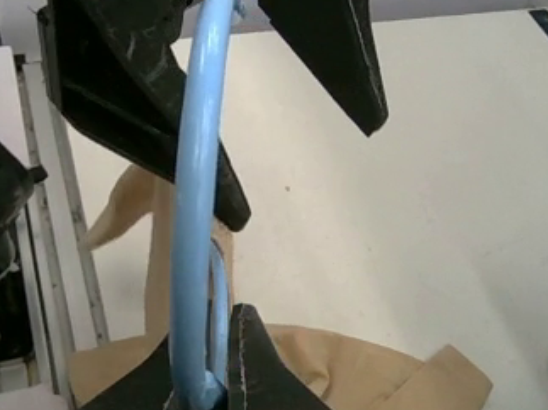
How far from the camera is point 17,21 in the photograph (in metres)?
0.765

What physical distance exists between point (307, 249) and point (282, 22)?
398 millimetres

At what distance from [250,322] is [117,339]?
46.2 cm

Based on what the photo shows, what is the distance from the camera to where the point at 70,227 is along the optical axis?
63.2 cm

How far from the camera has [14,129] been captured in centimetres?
68.6

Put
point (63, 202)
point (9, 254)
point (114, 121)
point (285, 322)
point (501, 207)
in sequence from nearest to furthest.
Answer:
point (114, 121), point (9, 254), point (285, 322), point (63, 202), point (501, 207)

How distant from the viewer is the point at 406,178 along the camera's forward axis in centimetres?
73.4

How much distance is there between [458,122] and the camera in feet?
2.643

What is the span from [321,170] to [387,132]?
0.105 metres

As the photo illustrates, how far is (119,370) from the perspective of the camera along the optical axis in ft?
1.756

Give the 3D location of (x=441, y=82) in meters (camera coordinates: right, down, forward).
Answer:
(0.209, -0.153, 0.847)

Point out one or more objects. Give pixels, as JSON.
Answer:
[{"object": "hanger", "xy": [202, 165]}]

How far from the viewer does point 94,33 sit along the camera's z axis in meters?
0.215

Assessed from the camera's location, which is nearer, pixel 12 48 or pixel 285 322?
pixel 285 322

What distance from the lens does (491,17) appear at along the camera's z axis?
95.5cm

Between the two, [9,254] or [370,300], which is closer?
[9,254]

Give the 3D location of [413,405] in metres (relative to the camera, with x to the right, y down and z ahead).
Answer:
(0.119, 0.173, 0.566)

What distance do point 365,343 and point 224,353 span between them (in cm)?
49.8
